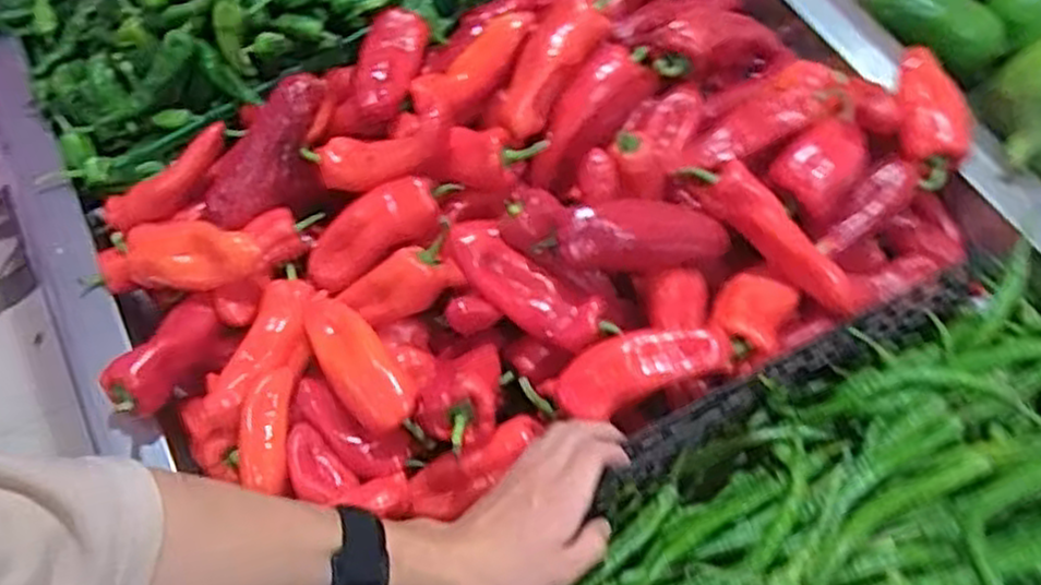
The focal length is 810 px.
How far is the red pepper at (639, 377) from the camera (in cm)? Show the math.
Edge pixels: (558, 407), (723, 336)
Physical size: about 13.8 cm
Size in the image = sqrt((723 - 558)^2 + (407 - 336)^2) = 180 px
Distance from the camera = focal length * physical size / size in the image = 810 * 13.8 / 180 = 62.1 cm
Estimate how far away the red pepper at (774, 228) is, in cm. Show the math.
Edge pixels: (702, 169), (853, 313)
Physical size: about 16.8 cm
Size in the image = sqrt((853 - 702)^2 + (313 - 169)^2) = 209 px
Distance from the camera = focal length * physical size / size in the image = 810 * 16.8 / 209 = 65.1 cm
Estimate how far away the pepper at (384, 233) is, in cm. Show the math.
Edge pixels: (306, 272), (455, 185)
Physical size: about 15.0 cm
Size in the image = sqrt((455 - 306)^2 + (272 - 185)^2) = 173 px
Distance from the camera = focal length * physical size / size in the image = 810 * 15.0 / 173 = 70.2 cm
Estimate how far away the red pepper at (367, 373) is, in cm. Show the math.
Edge pixels: (308, 305), (404, 422)
Physical size: about 12.2 cm
Size in the image = sqrt((404 - 308)^2 + (422 - 305)^2) = 151 px
Distance from the camera = focal length * physical size / size in the image = 810 * 12.2 / 151 = 65.4 cm
